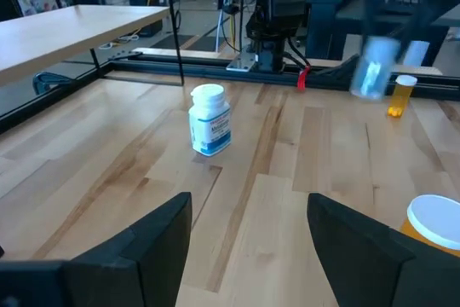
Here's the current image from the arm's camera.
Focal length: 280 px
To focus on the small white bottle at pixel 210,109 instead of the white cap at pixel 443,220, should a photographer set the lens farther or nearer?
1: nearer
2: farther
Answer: 2
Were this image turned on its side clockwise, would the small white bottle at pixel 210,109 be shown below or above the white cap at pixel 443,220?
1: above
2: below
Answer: 1
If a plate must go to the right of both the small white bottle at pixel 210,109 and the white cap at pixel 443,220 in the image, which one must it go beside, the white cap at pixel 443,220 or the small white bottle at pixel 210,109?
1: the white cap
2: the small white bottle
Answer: 1
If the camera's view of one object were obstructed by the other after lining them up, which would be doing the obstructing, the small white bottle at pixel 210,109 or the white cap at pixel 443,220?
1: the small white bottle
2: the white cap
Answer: 2
